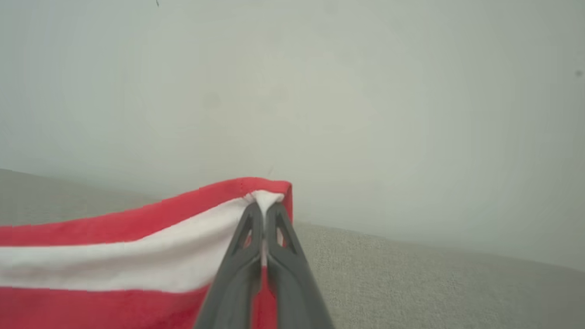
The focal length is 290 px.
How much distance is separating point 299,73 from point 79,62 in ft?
1.34

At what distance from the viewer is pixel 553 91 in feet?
1.35

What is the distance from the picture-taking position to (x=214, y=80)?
1.609ft

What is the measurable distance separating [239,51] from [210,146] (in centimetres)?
17.0

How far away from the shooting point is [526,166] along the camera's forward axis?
0.45 metres

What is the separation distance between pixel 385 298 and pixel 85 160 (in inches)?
25.20

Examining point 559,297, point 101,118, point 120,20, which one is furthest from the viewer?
point 101,118

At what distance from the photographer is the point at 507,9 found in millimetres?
390

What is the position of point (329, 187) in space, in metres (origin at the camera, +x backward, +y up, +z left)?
(-0.517, -0.042, -0.067)

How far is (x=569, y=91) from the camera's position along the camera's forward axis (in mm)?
407

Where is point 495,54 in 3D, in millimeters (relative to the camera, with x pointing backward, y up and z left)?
(-410, 146, -270)

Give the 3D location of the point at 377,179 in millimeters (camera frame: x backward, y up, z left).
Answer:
(-497, -26, -145)

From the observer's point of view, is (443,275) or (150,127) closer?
(443,275)

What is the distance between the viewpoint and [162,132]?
0.54 meters

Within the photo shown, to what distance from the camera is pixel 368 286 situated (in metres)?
0.27

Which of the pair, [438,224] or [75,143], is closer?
[438,224]

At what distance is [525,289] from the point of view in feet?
0.96

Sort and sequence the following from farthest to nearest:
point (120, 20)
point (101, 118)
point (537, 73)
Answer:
point (101, 118) → point (120, 20) → point (537, 73)

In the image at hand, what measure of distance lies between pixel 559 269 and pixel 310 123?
1.276 feet

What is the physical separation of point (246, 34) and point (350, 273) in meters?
0.38

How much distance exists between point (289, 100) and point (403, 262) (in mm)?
299

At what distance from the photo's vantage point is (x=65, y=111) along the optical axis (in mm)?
559
